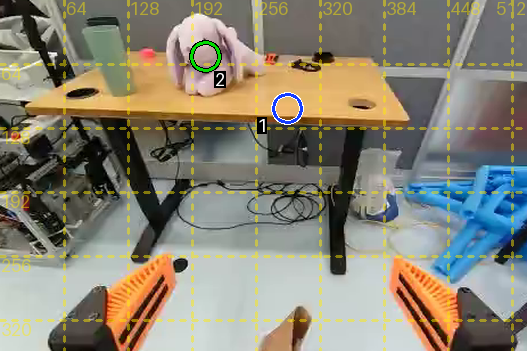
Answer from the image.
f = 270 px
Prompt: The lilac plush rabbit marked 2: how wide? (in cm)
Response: Around 21.3 centimetres across.

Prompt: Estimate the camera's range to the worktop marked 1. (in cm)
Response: The depth is 74.2 centimetres.

